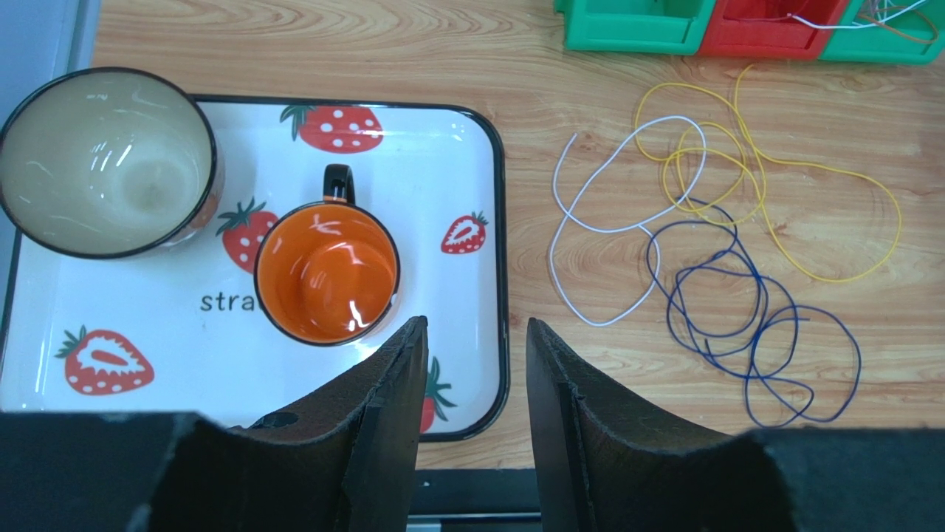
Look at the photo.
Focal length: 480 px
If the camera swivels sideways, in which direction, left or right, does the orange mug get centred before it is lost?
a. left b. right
a

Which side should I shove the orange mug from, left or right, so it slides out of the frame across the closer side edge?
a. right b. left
a

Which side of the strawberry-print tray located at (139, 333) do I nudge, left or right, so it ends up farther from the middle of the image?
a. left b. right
b

